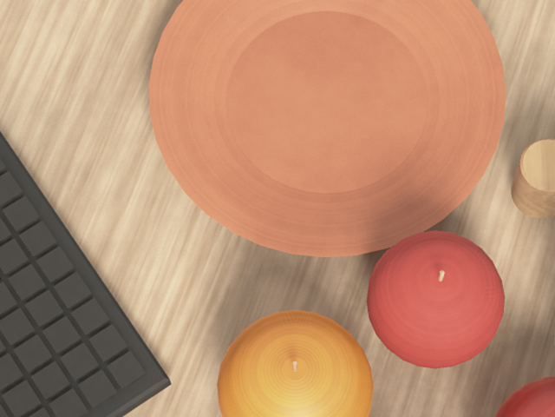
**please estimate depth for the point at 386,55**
0.964 m.

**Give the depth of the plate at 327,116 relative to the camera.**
0.949 m.

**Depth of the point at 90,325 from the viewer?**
0.890 m.

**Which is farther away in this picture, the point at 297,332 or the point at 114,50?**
The point at 114,50.

